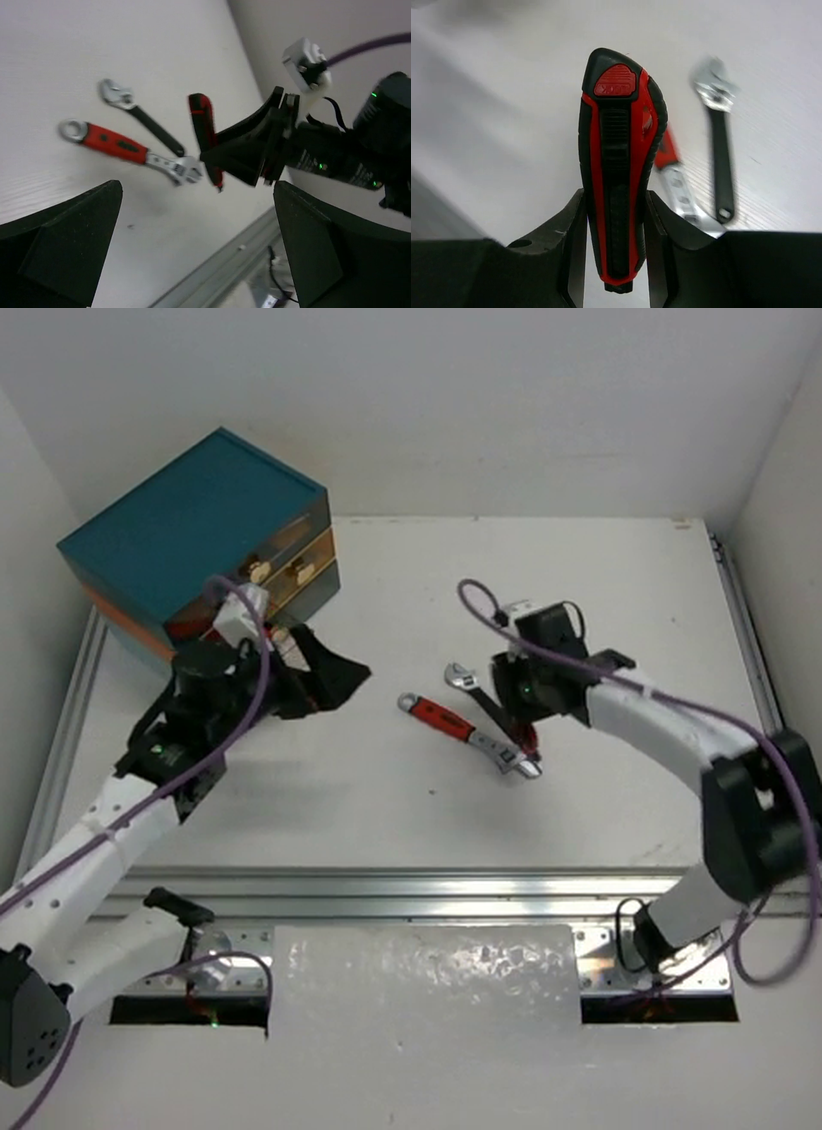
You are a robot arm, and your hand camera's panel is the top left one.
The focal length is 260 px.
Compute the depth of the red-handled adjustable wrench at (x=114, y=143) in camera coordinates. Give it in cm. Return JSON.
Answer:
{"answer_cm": 38.2}
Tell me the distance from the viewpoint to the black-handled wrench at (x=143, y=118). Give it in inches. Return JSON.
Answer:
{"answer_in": 17.4}
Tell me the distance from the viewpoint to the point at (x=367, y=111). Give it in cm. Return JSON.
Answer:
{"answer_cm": 23.0}
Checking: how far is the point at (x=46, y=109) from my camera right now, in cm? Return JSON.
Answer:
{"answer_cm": 34.0}
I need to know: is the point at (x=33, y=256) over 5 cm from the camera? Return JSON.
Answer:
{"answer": true}
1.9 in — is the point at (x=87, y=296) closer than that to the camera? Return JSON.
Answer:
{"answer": false}
